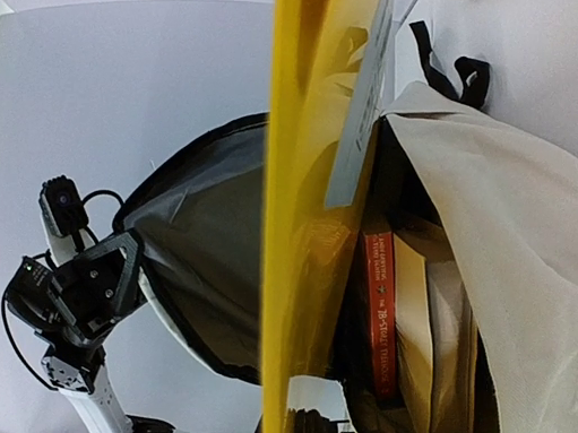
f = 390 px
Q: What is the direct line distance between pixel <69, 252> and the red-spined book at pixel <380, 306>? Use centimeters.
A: ~28.1 centimeters
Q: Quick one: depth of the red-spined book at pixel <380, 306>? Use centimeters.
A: ~21.1 centimeters
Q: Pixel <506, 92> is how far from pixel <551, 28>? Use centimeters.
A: ~8.7 centimeters
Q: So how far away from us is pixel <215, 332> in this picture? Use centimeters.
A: ~29.2 centimeters
